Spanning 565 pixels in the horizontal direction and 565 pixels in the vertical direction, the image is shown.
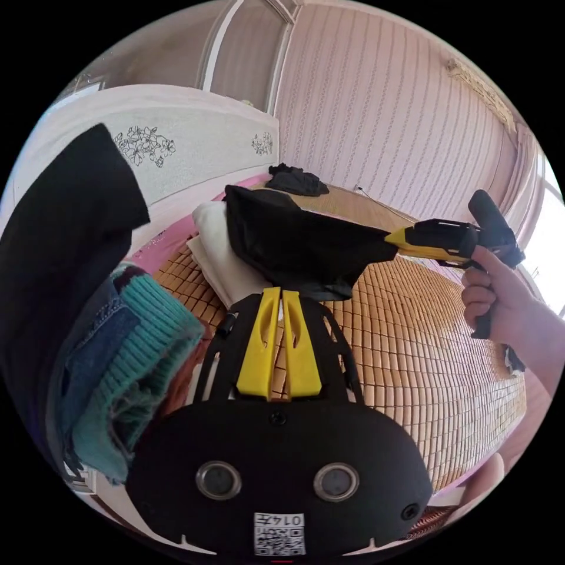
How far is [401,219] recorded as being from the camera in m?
1.231

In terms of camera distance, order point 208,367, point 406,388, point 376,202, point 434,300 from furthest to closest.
point 376,202 > point 434,300 > point 406,388 > point 208,367

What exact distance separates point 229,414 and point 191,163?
0.836 metres

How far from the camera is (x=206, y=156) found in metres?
0.581

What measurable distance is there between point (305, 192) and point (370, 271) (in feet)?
2.632

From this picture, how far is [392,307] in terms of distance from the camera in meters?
0.443

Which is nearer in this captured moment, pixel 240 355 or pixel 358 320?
pixel 240 355

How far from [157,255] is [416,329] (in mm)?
852

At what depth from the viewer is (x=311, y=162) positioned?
1405 millimetres

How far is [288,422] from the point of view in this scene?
45 millimetres

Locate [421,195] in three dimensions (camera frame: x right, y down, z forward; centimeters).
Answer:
(150.4, -102.9, 129.3)

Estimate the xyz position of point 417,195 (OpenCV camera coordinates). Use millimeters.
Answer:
(1455, -1020, 1317)

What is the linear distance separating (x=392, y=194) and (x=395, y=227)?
773mm

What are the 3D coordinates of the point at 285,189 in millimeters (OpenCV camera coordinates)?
(-5, -668, 1019)

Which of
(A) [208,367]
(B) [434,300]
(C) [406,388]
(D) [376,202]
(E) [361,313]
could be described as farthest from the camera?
(D) [376,202]

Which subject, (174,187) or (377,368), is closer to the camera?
(377,368)

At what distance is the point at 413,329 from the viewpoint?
396mm

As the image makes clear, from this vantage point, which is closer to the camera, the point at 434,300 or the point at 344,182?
the point at 434,300

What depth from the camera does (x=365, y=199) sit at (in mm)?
1397

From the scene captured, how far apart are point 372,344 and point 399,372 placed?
0.097m

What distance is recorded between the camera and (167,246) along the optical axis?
48.1 centimetres

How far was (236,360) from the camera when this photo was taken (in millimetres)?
70

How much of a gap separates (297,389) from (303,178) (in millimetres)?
1447
